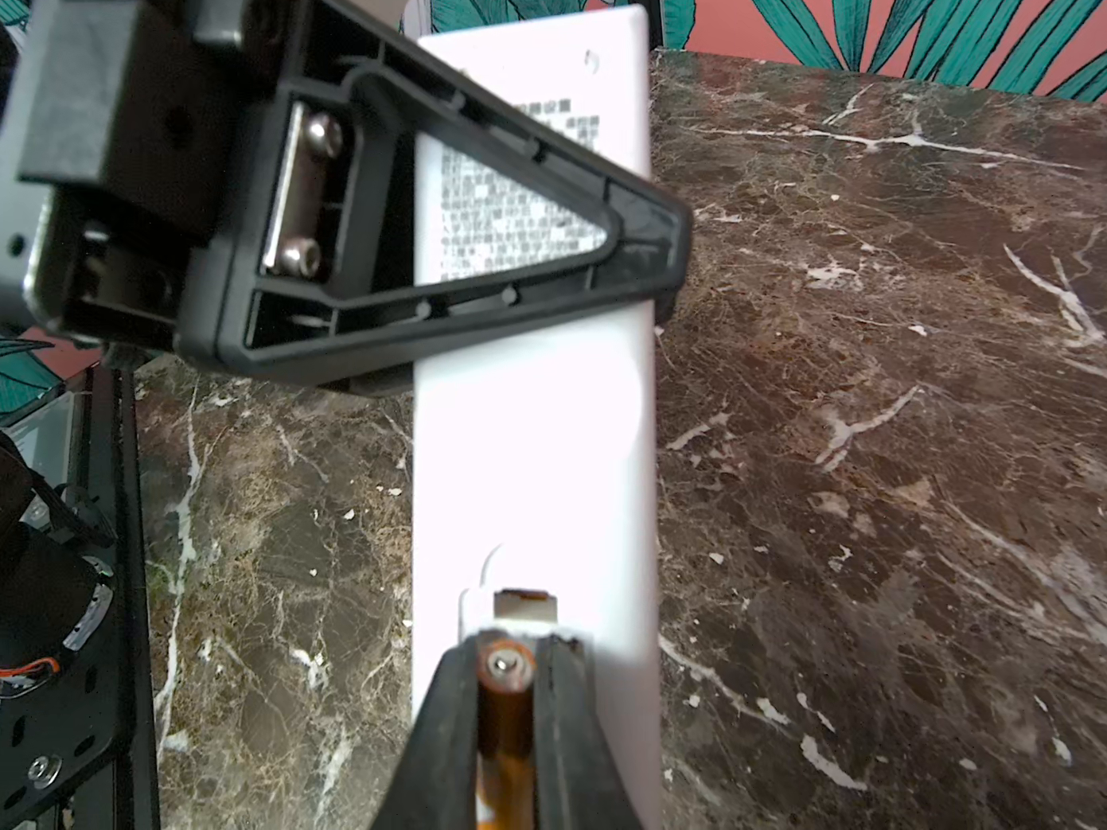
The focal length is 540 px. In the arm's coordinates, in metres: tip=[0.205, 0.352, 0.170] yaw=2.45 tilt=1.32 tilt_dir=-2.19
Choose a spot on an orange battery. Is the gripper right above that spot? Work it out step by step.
Orange battery: pixel (504, 735)
Going straight down, the gripper lands at: (494, 675)
Offset right in the image: about 0.003 m
Offset up in the image: about -0.010 m
Image right, in the arm's axes = (cos(yaw), sin(yaw)) = (cos(2.45), sin(2.45)) = (-0.770, 0.638)
Image up, in the arm's axes = (-sin(yaw), cos(yaw)) = (-0.638, -0.770)
Move = offset right * image right + offset up * image up = 0.003 * (-0.770, 0.638) + (-0.010) * (-0.638, -0.770) = (0.004, 0.010) m
Target = tip + move = (0.205, 0.352) + (0.004, 0.010) = (0.209, 0.362) m
Length of the move = sqrt(0.004^2 + 0.010^2) = 0.011 m
Lined up (within 0.02 m)? 0.011 < 0.02, so yes
